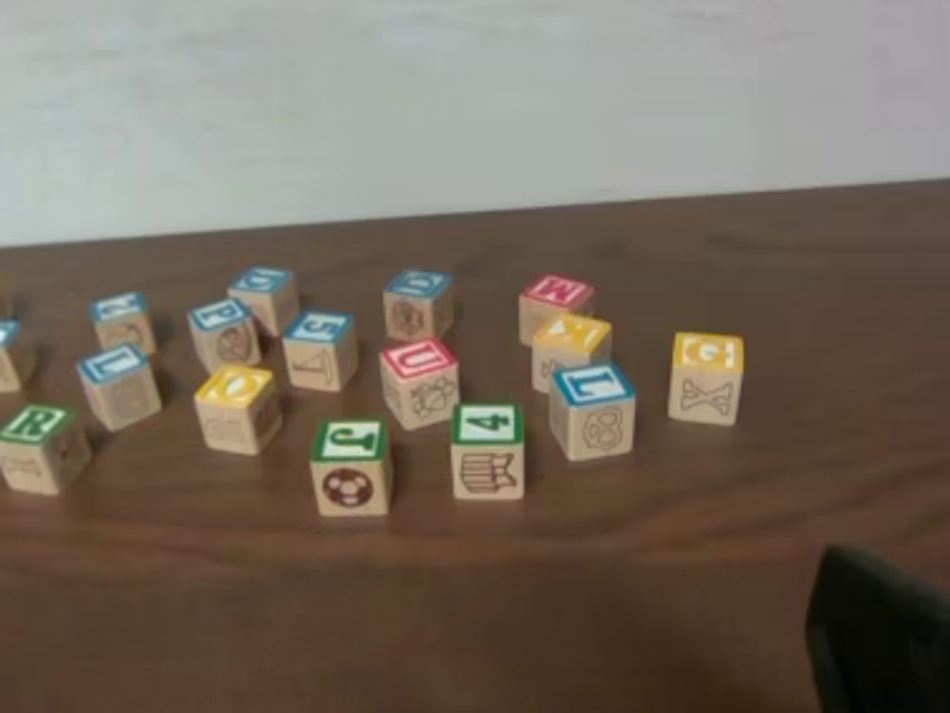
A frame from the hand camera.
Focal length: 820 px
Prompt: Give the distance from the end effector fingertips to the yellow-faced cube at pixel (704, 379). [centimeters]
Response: Approximately 31.4 cm

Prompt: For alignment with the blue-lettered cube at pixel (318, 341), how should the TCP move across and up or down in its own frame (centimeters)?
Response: Left 3.1 cm; down 10.5 cm

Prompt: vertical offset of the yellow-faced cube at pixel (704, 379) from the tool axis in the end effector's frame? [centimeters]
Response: Down 9.9 cm

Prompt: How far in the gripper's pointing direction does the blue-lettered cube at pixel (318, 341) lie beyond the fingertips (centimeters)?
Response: Approximately 31.0 cm

